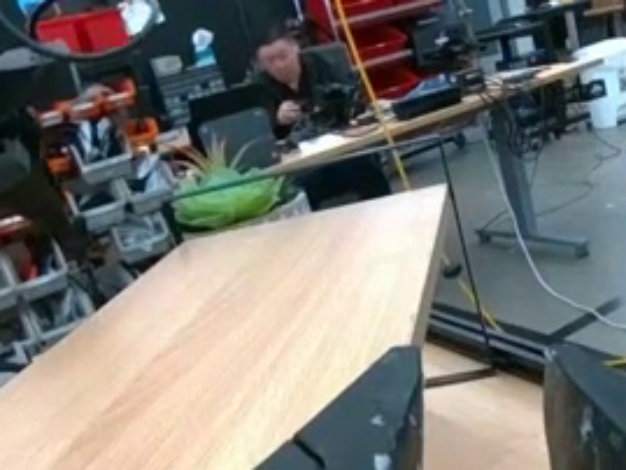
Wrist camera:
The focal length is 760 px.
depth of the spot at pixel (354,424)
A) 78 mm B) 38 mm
A

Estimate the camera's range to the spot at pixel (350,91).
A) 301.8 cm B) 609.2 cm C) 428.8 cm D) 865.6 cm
A

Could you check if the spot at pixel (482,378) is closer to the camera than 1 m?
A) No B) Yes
B

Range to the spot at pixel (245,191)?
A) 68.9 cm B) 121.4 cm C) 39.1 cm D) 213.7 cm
A

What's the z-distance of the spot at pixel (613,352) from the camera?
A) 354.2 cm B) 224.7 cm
B

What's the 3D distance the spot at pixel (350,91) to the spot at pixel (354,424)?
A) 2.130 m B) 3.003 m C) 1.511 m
B

